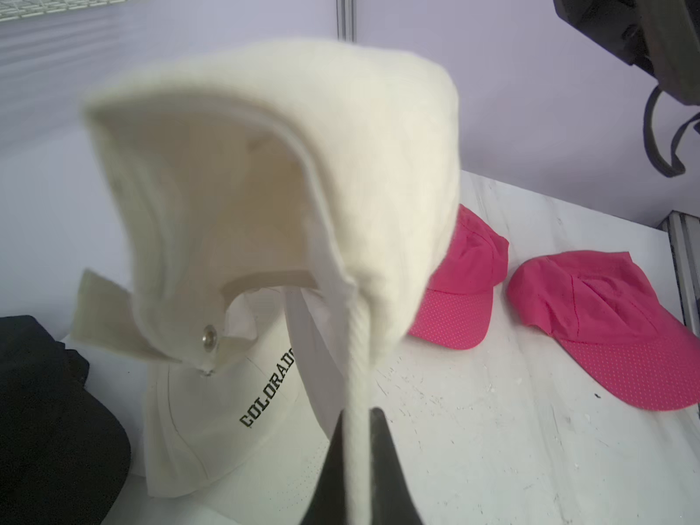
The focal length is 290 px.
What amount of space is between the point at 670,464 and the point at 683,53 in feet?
1.22

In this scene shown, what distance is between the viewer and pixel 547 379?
1.140 ft

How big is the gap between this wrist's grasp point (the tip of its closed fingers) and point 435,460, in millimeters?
262

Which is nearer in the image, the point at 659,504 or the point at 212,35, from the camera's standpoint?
the point at 659,504

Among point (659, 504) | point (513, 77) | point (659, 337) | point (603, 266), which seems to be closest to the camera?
point (659, 504)

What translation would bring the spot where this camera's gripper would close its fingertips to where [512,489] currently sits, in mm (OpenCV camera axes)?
(153, 158, 186)

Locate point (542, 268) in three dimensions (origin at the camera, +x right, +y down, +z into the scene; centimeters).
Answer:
(27.8, 0.8, 41.2)

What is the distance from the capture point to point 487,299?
1.356 feet

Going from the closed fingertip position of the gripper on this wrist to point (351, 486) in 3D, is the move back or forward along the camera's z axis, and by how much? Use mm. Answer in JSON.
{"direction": "back", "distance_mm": 31}

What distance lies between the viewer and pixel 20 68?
0.31 metres

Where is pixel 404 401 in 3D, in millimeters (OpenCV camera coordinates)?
(63, 150, 338)

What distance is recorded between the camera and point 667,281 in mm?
436

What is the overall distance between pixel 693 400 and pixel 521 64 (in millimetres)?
546

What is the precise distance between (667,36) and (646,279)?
1.272 feet

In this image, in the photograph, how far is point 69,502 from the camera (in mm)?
261

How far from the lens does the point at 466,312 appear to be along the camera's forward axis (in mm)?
393

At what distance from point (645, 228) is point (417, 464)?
1.909 ft

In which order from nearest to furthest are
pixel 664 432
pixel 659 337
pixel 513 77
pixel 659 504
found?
pixel 659 504 → pixel 664 432 → pixel 659 337 → pixel 513 77

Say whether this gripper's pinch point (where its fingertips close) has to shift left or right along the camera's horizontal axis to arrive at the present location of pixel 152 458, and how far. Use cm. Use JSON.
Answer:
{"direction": "left", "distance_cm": 19.3}

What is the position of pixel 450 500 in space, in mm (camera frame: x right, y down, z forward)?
(97, 213, 279)

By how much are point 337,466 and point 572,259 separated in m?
0.51

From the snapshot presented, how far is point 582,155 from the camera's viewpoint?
1.857 ft

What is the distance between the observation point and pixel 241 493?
0.29 m

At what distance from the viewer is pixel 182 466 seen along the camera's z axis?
0.29 metres

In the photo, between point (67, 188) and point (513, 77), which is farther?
point (513, 77)

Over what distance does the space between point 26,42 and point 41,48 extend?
1.1 centimetres
